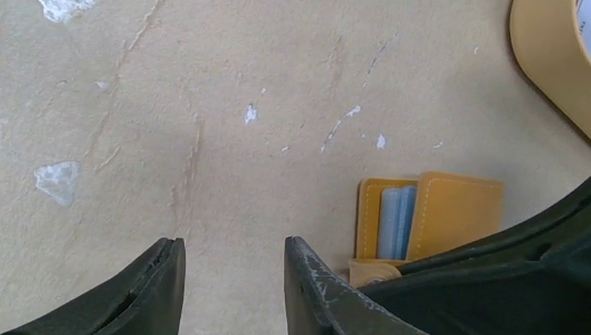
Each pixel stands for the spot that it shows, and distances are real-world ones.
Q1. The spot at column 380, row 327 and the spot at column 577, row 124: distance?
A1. 27.1 centimeters

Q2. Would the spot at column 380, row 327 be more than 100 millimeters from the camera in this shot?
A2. no

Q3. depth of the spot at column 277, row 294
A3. 22.1 centimeters

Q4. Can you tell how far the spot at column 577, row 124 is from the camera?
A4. 29.6 centimeters

